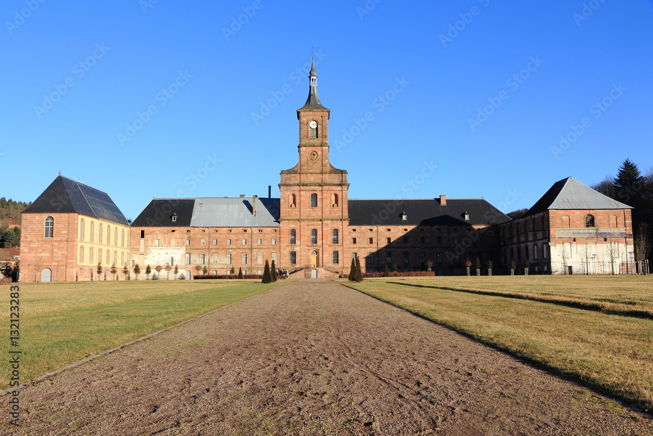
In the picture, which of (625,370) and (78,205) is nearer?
(625,370)

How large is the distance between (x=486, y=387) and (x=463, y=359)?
82.6 inches

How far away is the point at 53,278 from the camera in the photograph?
59625 millimetres

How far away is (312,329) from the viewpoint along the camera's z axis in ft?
44.1

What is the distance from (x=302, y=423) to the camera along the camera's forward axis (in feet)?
17.8

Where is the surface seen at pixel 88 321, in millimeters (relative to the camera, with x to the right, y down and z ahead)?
(-6887, 2985, 14664)

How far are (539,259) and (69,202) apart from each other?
5839 centimetres

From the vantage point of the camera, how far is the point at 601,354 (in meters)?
8.89

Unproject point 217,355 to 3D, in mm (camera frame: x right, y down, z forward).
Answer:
(-2072, 2598, 9602)

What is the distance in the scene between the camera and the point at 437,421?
544cm

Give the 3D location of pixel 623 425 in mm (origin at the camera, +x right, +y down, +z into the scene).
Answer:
(3079, 2150, 5246)

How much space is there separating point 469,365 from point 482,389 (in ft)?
5.36

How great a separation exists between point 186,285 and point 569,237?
4555 centimetres

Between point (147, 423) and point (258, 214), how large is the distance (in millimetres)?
74588

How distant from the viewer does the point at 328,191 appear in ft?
245

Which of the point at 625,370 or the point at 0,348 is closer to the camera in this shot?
the point at 625,370

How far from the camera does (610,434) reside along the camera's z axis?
5012 millimetres

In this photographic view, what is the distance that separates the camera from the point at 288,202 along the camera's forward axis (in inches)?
2960

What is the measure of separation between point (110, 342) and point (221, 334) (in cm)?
266

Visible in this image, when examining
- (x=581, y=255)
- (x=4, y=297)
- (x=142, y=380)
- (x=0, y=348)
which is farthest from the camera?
(x=581, y=255)

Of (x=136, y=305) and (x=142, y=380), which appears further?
(x=136, y=305)

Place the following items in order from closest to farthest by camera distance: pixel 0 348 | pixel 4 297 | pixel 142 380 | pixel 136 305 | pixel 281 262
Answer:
pixel 142 380
pixel 0 348
pixel 136 305
pixel 4 297
pixel 281 262

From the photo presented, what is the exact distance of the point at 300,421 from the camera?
548 centimetres
